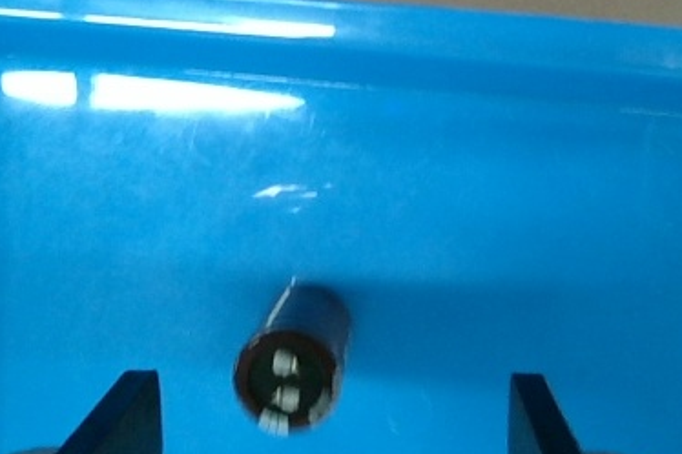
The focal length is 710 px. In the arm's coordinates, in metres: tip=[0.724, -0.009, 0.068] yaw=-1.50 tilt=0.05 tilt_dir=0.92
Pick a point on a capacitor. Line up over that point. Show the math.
Capacitor: at (289, 371)
Where the gripper would land: (343, 379)
Gap right in the image ≈ -0.015 m
Gap up in the image ≈ 0.003 m
Image right, in the arm's axes = (cos(yaw), sin(yaw)) = (cos(-1.50), sin(-1.50)) = (0.071, -0.997)
Image up, in the arm's axes = (-sin(yaw), cos(yaw)) = (0.997, 0.071)
Move = gap right * image right + gap up * image up = -0.015 * (0.071, -0.997) + 0.003 * (0.997, 0.071) = (0.002, 0.015) m
New position = tip + move = (0.724, -0.009) + (0.002, 0.015) = (0.726, 0.006) m
Length of the move = sqrt(0.002^2 + 0.015^2) = 0.015 m
Lined up before moving (within 0.02 m)? 0.015 < 0.02, so yes
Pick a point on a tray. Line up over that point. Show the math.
Tray: at (66, 183)
Where the gripper would land: (343, 379)
Gap right in the image ≈ -0.097 m
Gap up in the image ≈ 0.050 m
Image right, in the arm's axes = (cos(yaw), sin(yaw)) = (cos(-1.50), sin(-1.50)) = (0.071, -0.997)
Image up, in the arm's axes = (-sin(yaw), cos(yaw)) = (0.997, 0.071)
Move = gap right * image right + gap up * image up = -0.097 * (0.071, -0.997) + 0.050 * (0.997, 0.071) = (0.043, 0.100) m
New position = tip + move = (0.724, -0.009) + (0.043, 0.100) = (0.767, 0.091) m
Length of the move = sqrt(0.043^2 + 0.100^2) = 0.109 m
Lined up before moving (within 0.02 m)? 0.109 >= 0.02, so no
